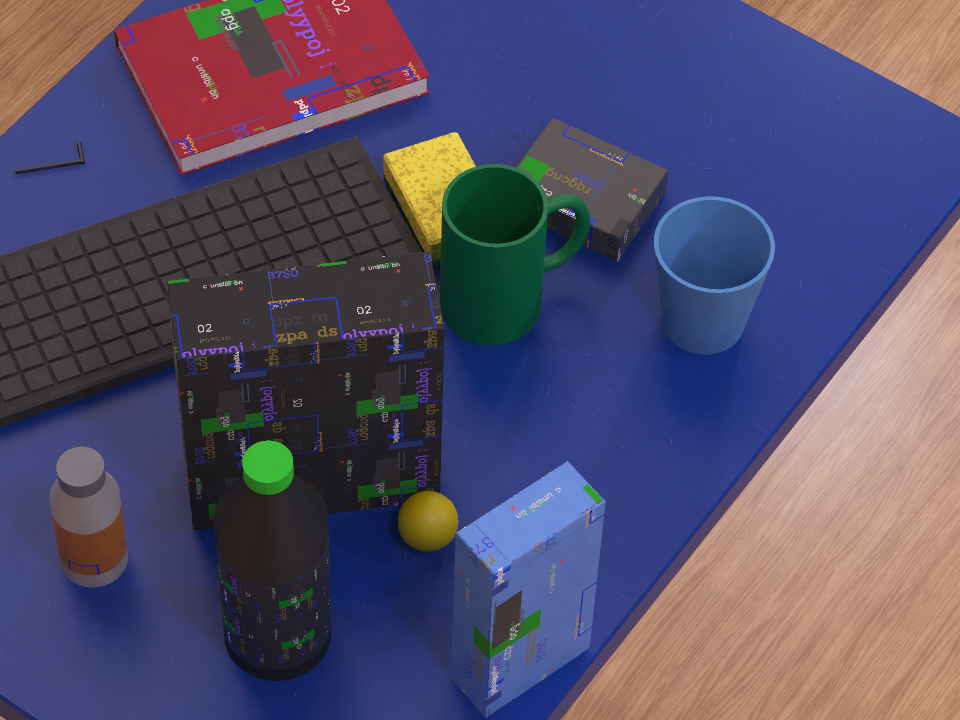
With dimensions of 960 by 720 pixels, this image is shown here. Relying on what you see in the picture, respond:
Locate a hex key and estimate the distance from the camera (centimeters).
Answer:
[56,164], 217.5 centimeters

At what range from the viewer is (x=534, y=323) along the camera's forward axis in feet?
6.905

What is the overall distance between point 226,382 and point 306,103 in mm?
380

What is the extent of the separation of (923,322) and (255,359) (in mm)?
1200

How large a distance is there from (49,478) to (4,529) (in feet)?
0.159

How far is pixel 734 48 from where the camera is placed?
2259 mm

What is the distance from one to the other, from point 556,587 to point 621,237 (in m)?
0.351

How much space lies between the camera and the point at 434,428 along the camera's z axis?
1.949 meters

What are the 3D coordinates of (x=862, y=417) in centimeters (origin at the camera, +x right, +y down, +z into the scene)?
(36.0, 5.4, 284.9)

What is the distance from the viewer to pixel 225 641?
194.6 centimetres

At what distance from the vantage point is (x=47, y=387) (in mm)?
2048

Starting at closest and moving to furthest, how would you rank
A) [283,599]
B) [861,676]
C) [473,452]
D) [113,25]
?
[283,599] → [473,452] → [861,676] → [113,25]

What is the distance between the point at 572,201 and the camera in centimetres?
205.3

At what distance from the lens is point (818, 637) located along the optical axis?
2.709m

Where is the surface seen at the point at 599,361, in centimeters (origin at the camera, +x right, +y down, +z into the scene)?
(8.3, 0.1, 209.0)

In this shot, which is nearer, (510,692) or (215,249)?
(510,692)

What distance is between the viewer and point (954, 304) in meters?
2.928

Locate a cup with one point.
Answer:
(710,261)

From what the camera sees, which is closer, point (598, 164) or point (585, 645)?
point (585, 645)
